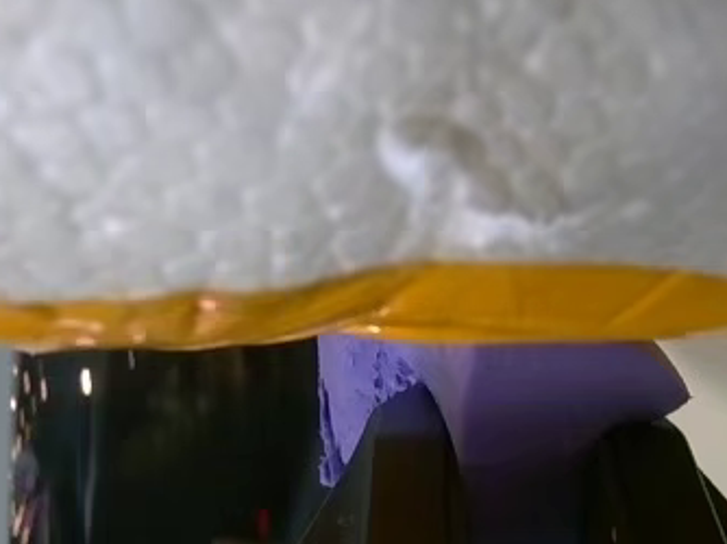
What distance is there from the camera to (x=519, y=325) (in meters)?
0.063

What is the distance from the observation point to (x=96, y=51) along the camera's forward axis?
0.184ft

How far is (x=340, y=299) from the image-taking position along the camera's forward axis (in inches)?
2.50

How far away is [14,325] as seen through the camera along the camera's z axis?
0.224 ft

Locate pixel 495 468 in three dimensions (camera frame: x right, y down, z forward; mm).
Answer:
(12, 18, 75)

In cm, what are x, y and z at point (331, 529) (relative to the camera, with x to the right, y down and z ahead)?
(-0.3, 2.1, 6.8)

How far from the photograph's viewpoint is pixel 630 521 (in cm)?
6.6

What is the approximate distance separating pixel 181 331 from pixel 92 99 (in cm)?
1.9

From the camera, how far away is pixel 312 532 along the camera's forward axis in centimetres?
6.9

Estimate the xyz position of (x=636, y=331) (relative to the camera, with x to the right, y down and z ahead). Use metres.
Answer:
(0.020, 0.004, 0.063)

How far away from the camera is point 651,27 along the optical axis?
56mm

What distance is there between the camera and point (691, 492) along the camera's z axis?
0.068 m

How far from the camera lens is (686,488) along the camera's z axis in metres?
0.069
